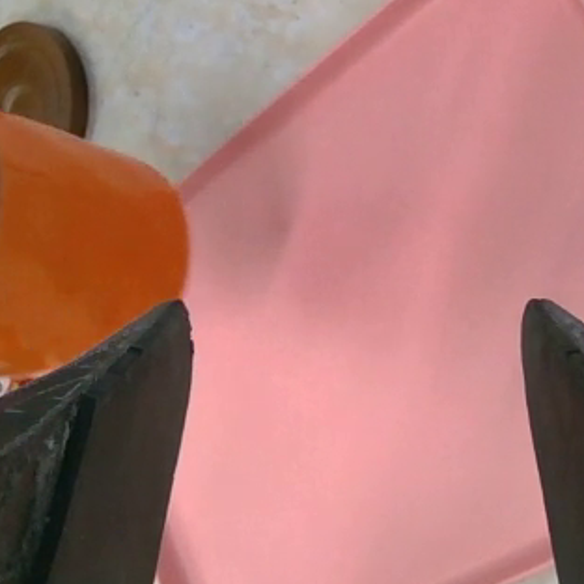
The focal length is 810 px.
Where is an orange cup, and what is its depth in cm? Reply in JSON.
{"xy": [12, 239], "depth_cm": 23.2}
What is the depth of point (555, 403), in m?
0.12
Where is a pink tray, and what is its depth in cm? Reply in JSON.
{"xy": [467, 178], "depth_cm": 32.4}
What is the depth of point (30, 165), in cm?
24.3
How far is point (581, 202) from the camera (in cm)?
29.8
